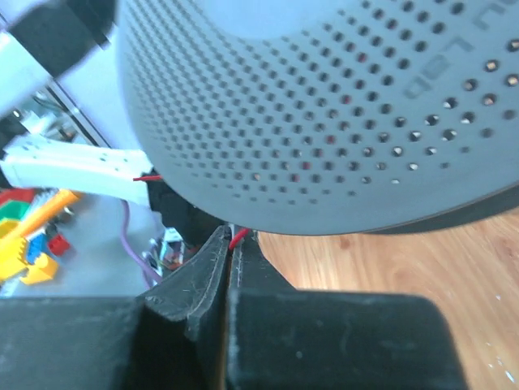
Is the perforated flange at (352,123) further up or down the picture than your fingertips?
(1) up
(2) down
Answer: 1
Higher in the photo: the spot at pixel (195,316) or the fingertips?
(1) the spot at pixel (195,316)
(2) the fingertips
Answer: 2
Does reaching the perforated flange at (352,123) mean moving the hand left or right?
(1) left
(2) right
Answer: 2
